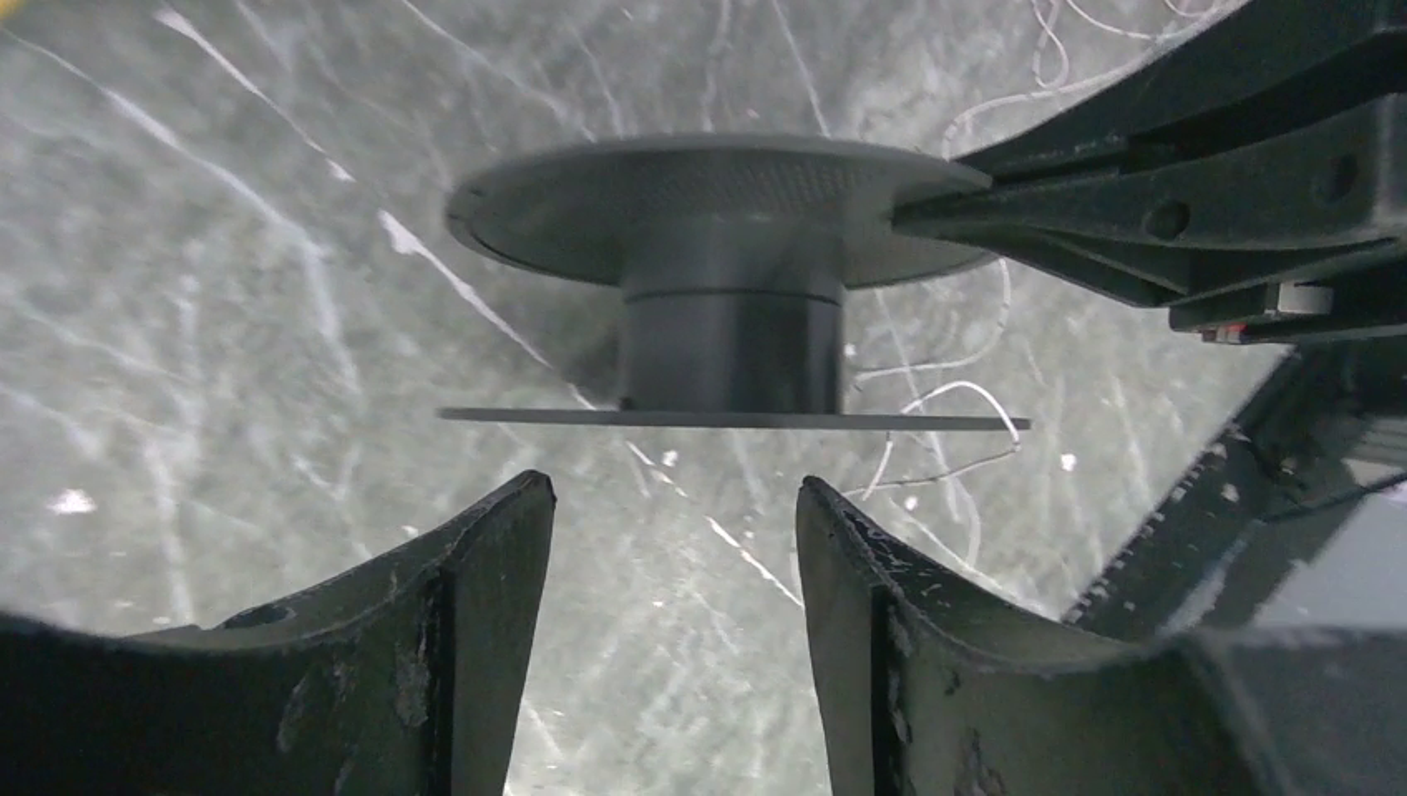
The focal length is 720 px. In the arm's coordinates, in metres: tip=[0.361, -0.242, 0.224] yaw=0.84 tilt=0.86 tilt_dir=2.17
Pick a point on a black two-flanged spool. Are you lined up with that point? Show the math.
Black two-flanged spool: at (730, 224)
Where the gripper would land if lowered vertically: (575, 412)
Error right in the picture ~ 0.033 m
Error up in the picture ~ 0.067 m
Picture right, in the arm's axes = (cos(yaw), sin(yaw)) = (cos(0.84), sin(0.84)) = (0.667, 0.745)
Picture up, in the arm's axes = (-sin(yaw), cos(yaw)) = (-0.745, 0.667)
Move = error right * picture right + error up * picture up = 0.033 * (0.667, 0.745) + 0.067 * (-0.745, 0.667) = (-0.028, 0.069) m
New position = tip + move = (0.361, -0.242) + (-0.028, 0.069) = (0.333, -0.173) m
Distance to move = sqrt((-0.028)**2 + 0.069**2) = 0.074 m
Lined up (within 0.02 m)? 0.074 >= 0.02, so no
